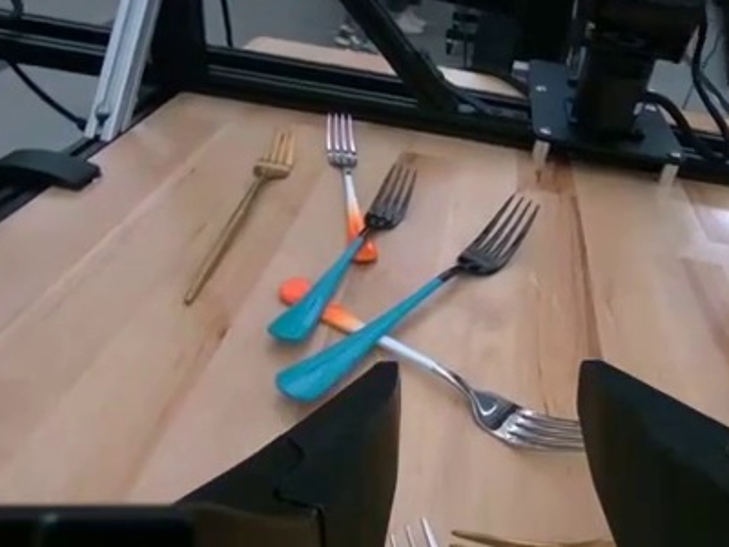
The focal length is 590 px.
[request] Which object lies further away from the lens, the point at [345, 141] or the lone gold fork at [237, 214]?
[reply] It would be the point at [345, 141].
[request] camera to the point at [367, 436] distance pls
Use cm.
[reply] Approximately 7.6cm.
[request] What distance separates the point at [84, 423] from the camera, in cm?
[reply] The camera is 24.1cm from the point at [84, 423].
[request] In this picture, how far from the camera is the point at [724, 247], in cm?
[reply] 38.2cm or so.
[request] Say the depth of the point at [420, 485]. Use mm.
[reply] 224mm from the camera.
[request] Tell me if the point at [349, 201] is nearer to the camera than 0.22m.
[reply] Nope
